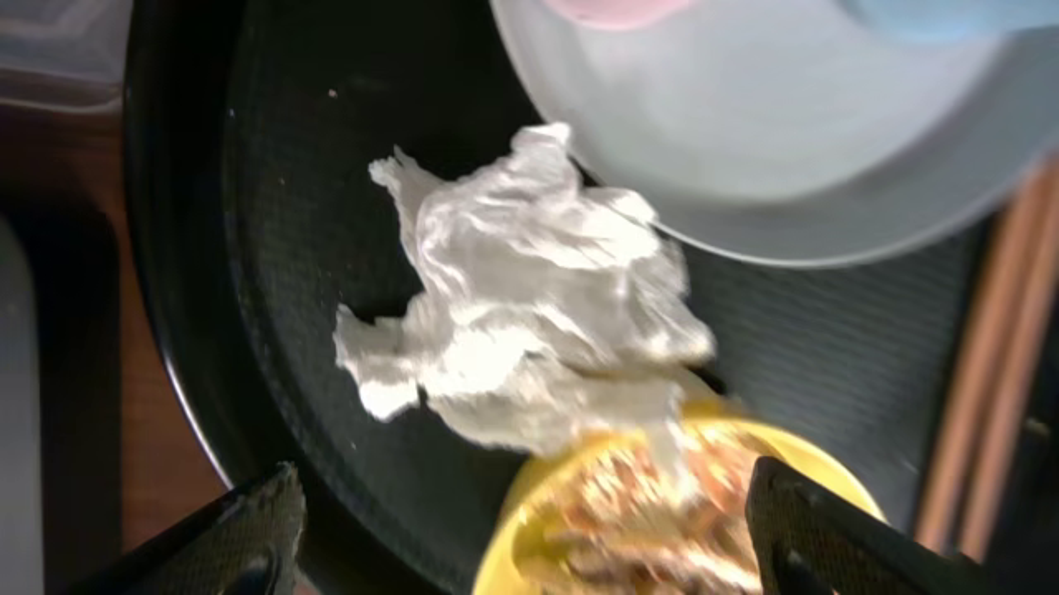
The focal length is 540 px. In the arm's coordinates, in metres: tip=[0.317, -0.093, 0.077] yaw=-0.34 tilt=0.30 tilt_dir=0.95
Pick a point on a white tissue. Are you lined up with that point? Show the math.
White tissue: pixel (538, 339)
Where the gripper would land: (513, 390)
Gap right in the picture: about 0.006 m
Gap up in the picture: about 0.016 m
Picture right, in the arm's axes = (cos(yaw), sin(yaw)) = (cos(-0.34), sin(-0.34)) = (0.943, -0.333)
Picture up, in the arm's axes = (-sin(yaw), cos(yaw)) = (0.333, 0.943)
Move = gap right * picture right + gap up * picture up = 0.006 * (0.943, -0.333) + 0.016 * (0.333, 0.943) = (0.011, 0.013) m
Target = tip + move = (0.317, -0.093) + (0.011, 0.013) = (0.328, -0.080) m
Distance to move = sqrt(0.011^2 + 0.013^2) = 0.017 m
Lined up (within 0.02 m)? 0.017 < 0.02, so yes
